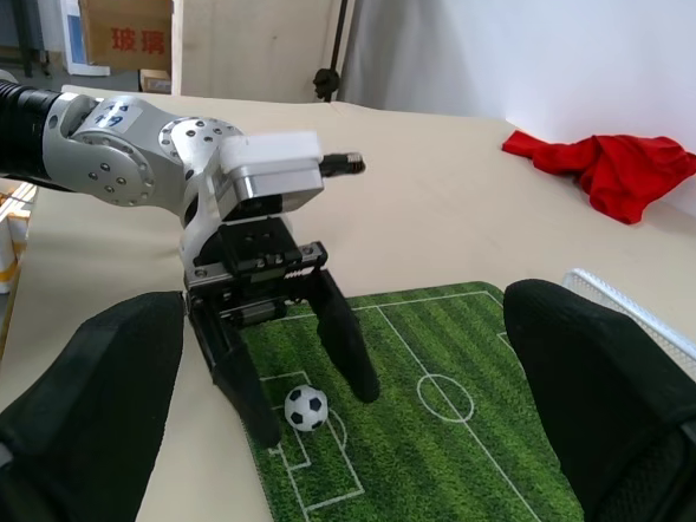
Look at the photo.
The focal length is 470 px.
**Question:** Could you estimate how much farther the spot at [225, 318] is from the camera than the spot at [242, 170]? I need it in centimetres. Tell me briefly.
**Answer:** About 3.2 cm further away.

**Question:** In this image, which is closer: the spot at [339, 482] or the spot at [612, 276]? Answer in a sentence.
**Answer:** It looks like the spot at [339, 482] is nearer.

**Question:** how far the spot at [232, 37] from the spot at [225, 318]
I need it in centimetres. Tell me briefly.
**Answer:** Close to 110.8 cm.

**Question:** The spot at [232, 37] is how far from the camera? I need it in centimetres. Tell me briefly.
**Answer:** Somewhere near 114.3 cm.

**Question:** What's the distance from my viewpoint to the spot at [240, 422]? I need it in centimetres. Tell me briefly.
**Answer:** Looks like 23.2 cm.

